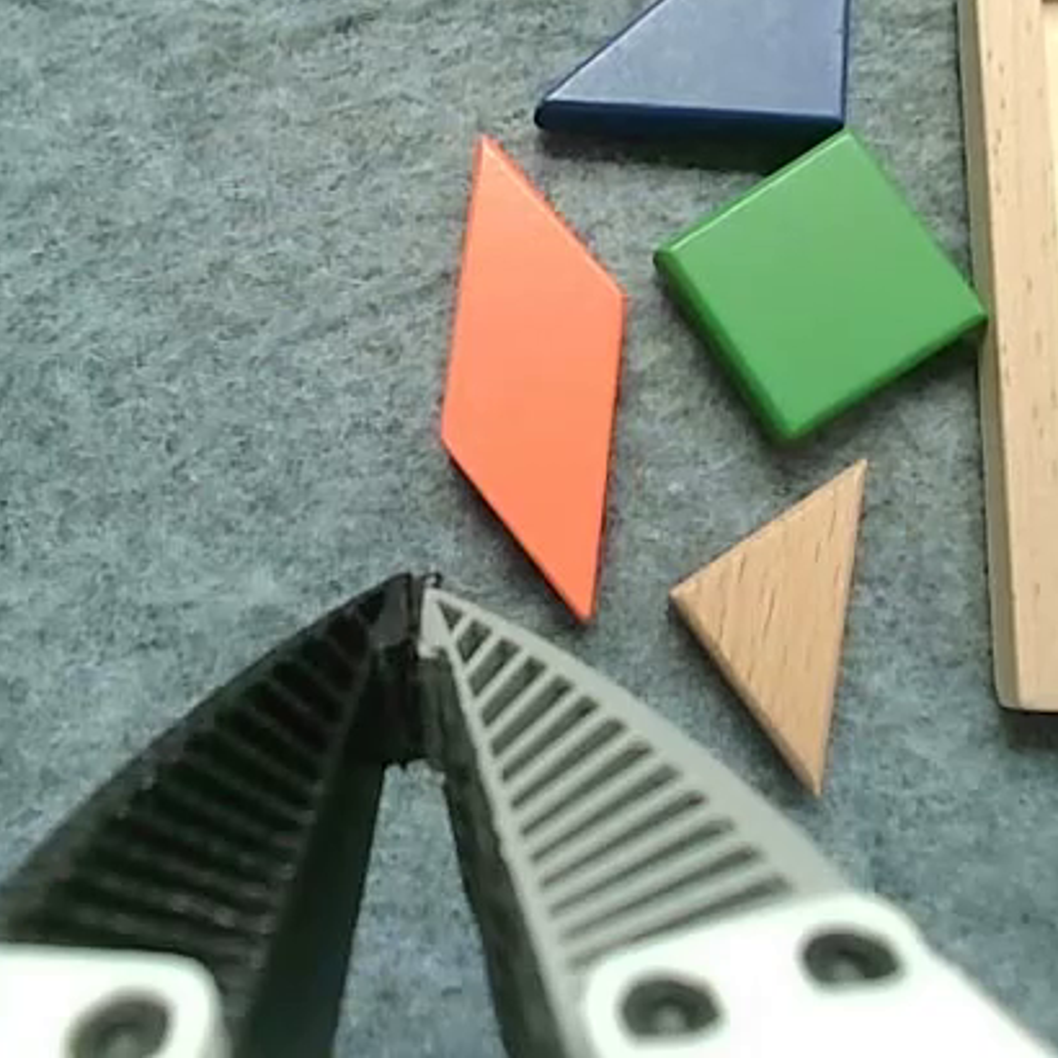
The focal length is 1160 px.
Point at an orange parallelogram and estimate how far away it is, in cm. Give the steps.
Location: (535, 372)
Endpoints: (445, 369), (619, 388)
Apparent span = sqrt((619 - 445)^2 + (388 - 369)^2) = 175 px
True span ≈ 2.6 cm
Distance = focal length * true span / apparent span = 1160 * 2.6 / 175 = 17.2 cm
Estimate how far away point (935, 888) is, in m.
0.167
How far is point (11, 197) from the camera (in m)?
0.194
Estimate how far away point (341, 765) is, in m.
0.102
